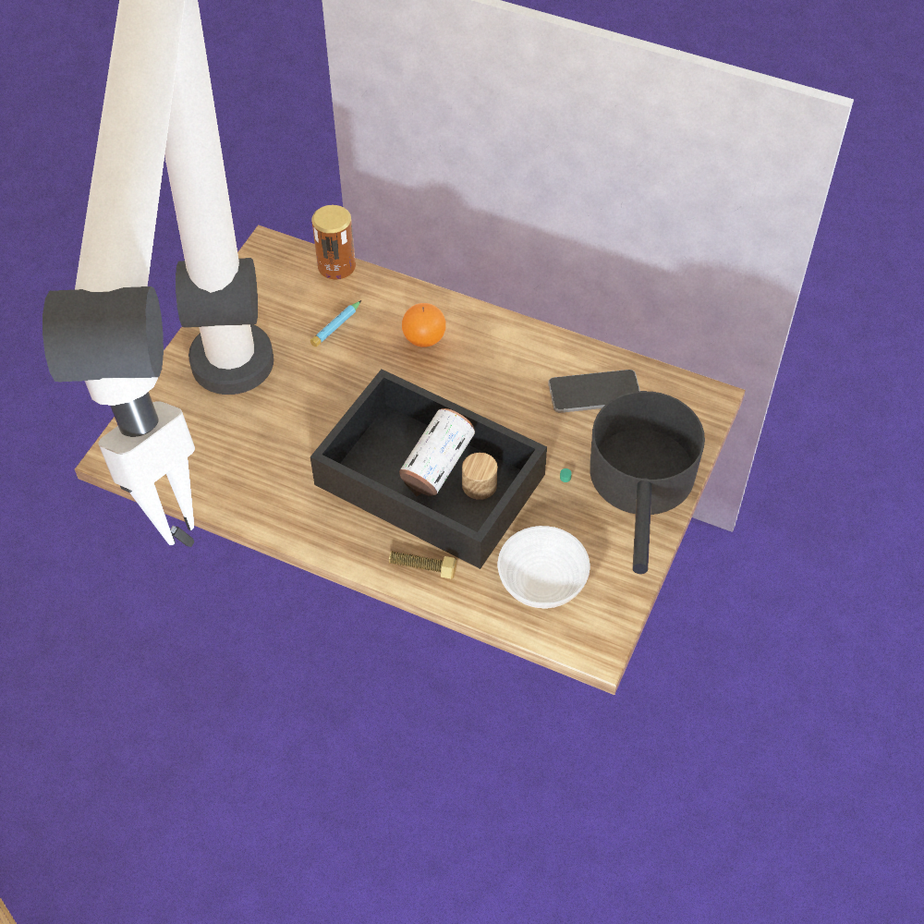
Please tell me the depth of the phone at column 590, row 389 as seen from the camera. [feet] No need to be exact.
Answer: Roughly 8 ft.
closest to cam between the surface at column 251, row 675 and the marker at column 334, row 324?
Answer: The marker at column 334, row 324.
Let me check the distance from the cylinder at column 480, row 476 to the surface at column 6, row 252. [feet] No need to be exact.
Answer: Roughly 7 ft.
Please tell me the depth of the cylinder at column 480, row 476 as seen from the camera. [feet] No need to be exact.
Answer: Roughly 7 ft.
